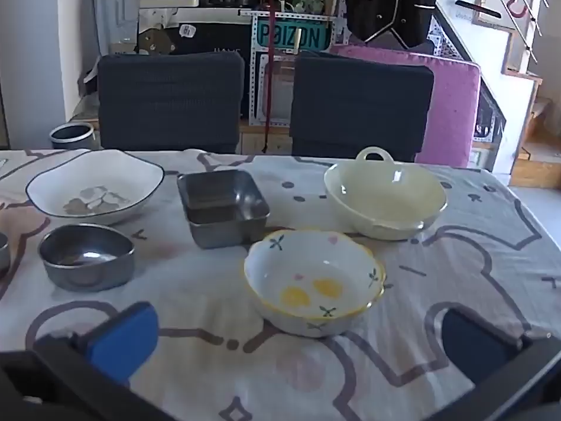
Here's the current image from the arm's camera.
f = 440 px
Query: If this photo were rotated 360 degrees, which side would the cream bowl at <385, 193> be on, left or right?
Result: Right.
Query: For the shortest reach from an image edge to the cream bowl at <385, 193>, should the arm enter from the left or right edge?
Result: Right.
